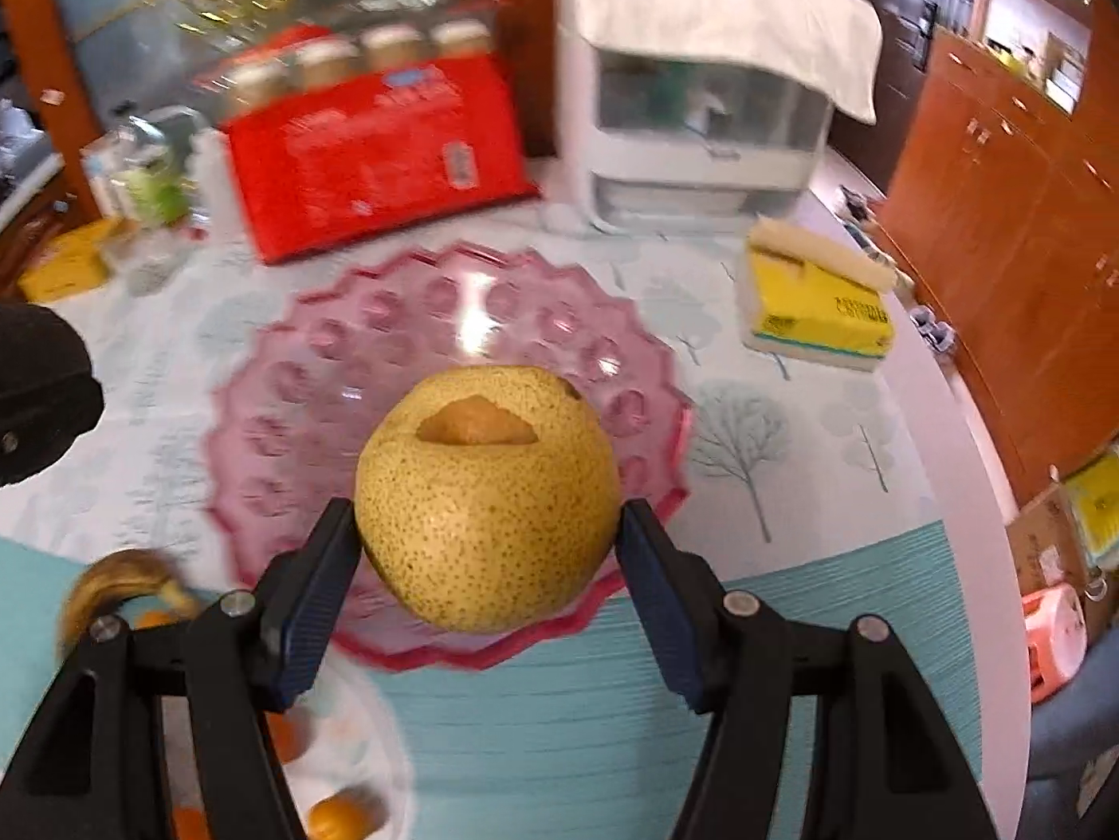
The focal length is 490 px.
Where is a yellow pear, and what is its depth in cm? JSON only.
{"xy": [488, 482], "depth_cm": 9.5}
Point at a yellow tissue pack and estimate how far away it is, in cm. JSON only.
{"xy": [802, 309], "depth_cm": 31.1}
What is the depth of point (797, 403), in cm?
31.8
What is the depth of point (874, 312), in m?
0.302
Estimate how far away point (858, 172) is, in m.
2.028
